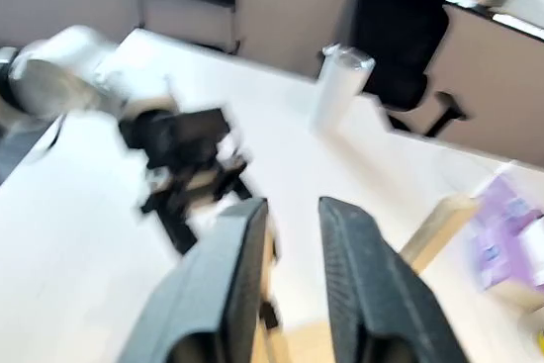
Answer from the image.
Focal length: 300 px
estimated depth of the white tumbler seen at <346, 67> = 22 inches.
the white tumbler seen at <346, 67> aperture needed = 3 inches.
